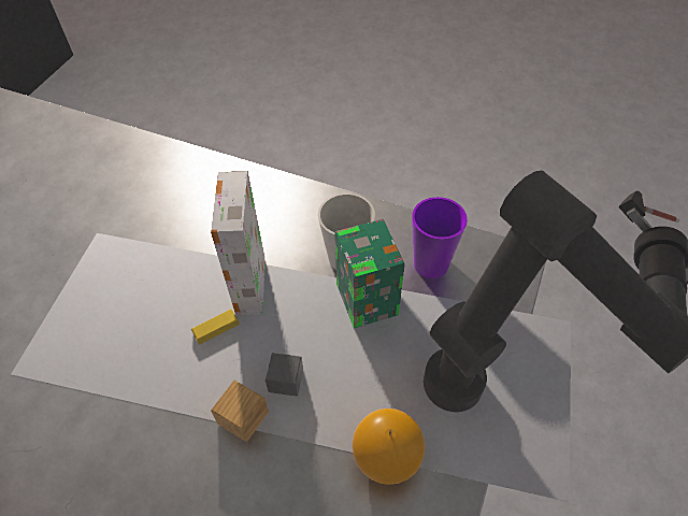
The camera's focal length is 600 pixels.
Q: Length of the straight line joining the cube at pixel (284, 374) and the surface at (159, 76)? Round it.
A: 7 ft
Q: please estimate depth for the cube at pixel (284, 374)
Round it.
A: 2 ft
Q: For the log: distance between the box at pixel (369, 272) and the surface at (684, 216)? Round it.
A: 6 ft
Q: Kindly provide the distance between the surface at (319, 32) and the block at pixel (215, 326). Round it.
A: 8 ft
